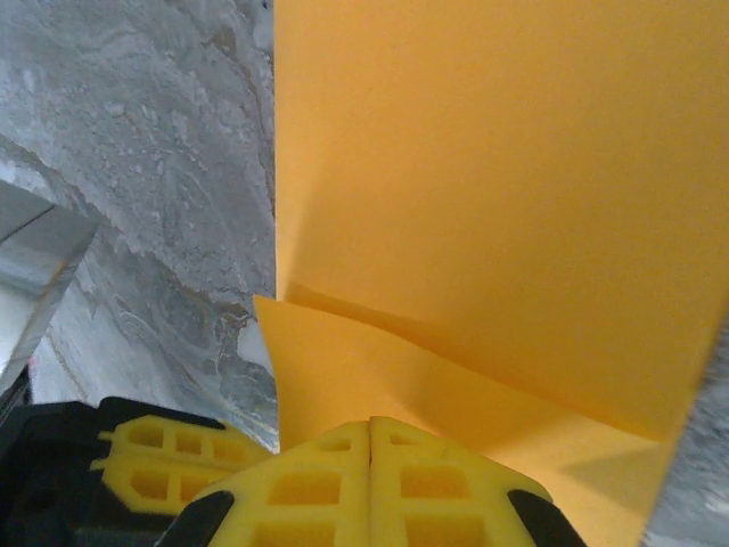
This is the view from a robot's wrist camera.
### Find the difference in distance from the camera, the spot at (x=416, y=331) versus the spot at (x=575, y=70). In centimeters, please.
3.2 cm more distance.

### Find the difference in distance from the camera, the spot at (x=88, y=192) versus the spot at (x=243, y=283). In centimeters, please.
5.5 cm more distance.

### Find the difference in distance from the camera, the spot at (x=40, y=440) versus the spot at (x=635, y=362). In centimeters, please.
3.5 cm more distance.

